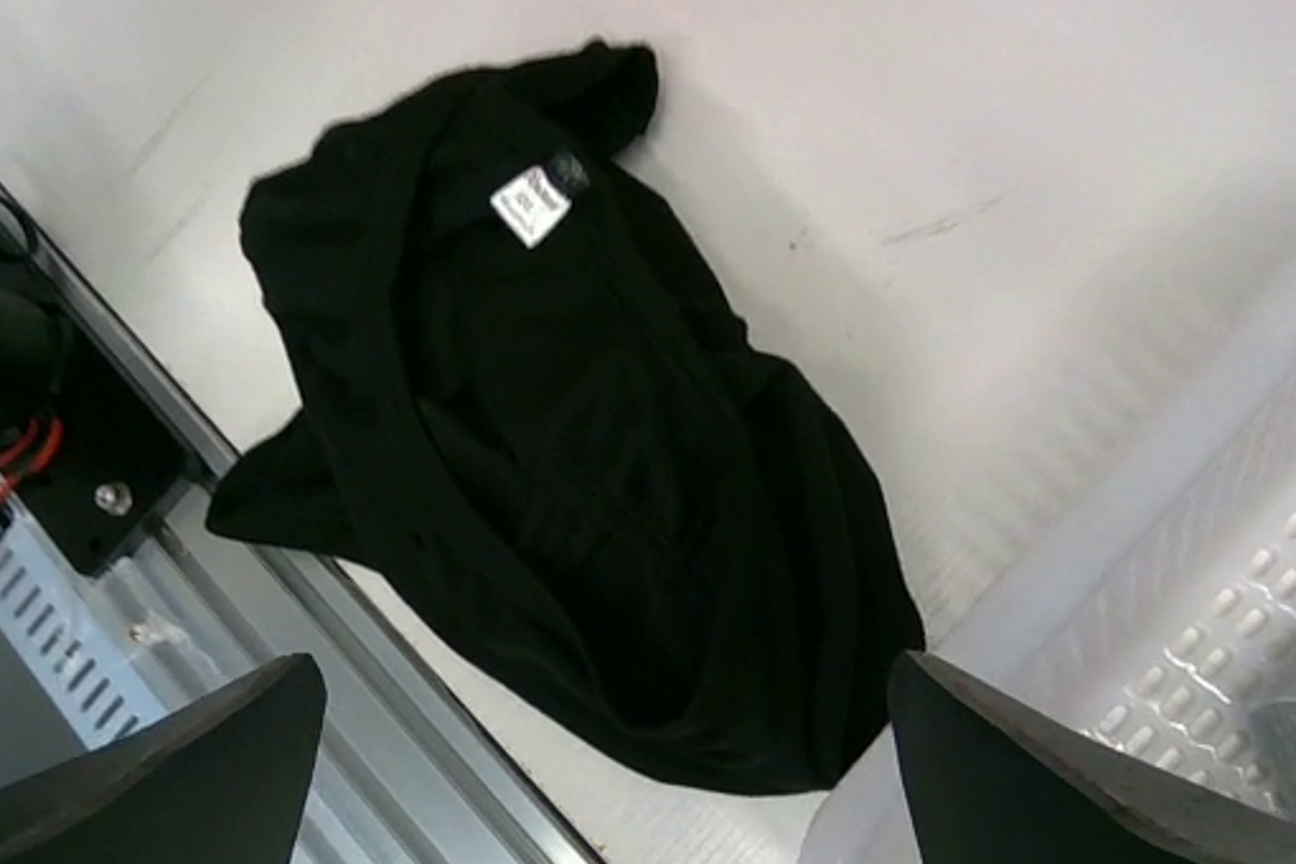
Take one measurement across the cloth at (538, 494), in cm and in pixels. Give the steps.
Real size ≈ 25.7 cm
Edge pixels: (344, 125), (691, 784)
Size in the image = sqrt((691 - 344)^2 + (784 - 125)^2) = 745 px
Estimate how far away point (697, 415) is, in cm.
28.5
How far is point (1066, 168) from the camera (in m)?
0.331
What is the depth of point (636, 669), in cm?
31.1
